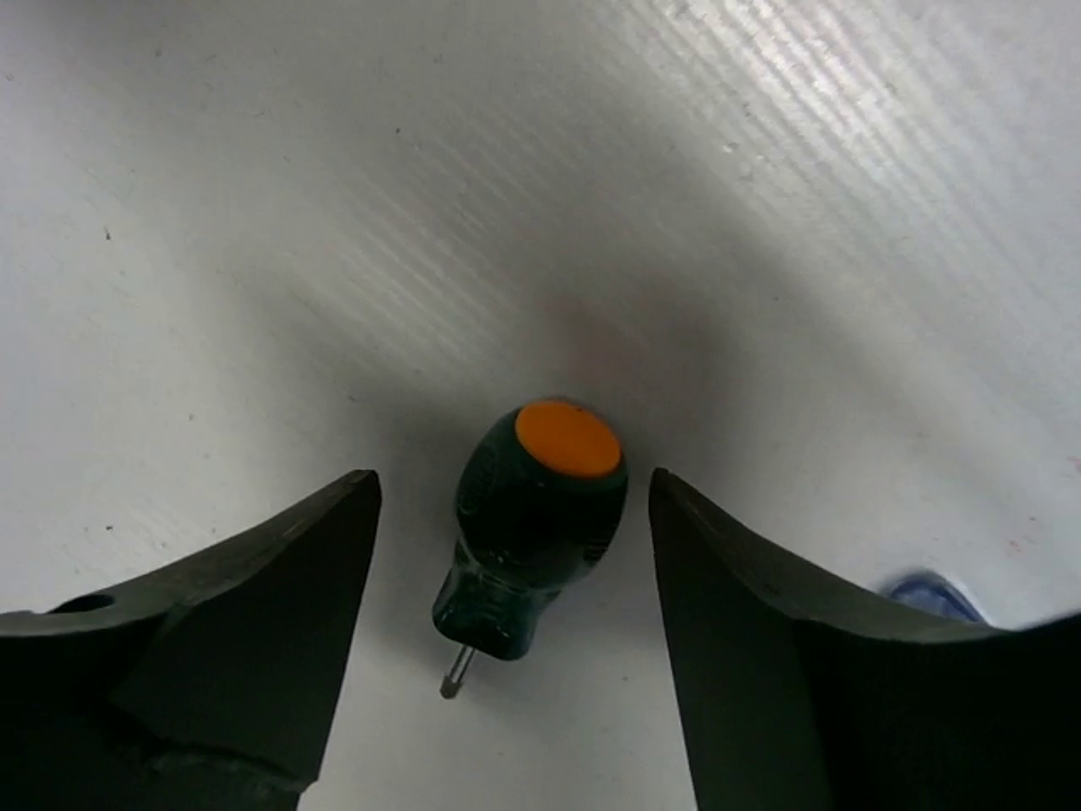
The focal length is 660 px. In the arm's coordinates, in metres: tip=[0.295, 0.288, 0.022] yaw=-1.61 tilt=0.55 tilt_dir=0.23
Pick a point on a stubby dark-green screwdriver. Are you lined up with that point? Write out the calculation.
Stubby dark-green screwdriver: at (532, 509)
Where the gripper would land: (512, 489)
Gap right in the picture ≈ 0.009 m
Gap up in the picture ≈ 0.007 m, after correcting for the viewing angle (in raw pixels, the point is below the landing spot)
Picture right, in the arm's axes = (cos(yaw), sin(yaw)) = (cos(-1.61), sin(-1.61)) = (-0.039, -0.999)
Picture up, in the arm's axes = (-sin(yaw), cos(yaw)) = (0.999, -0.039)
Move = gap right × picture right + gap up × picture up = 0.009 × (-0.039, -0.999) + 0.007 × (0.999, -0.039) = (0.007, -0.009) m
Target = tip + move = (0.295, 0.288) + (0.007, -0.009) = (0.302, 0.279) m
Length of the move = √(0.007² + (-0.009)²) = 0.011 m
Lined up (within 0.02 m)? 0.011 < 0.02, so yes
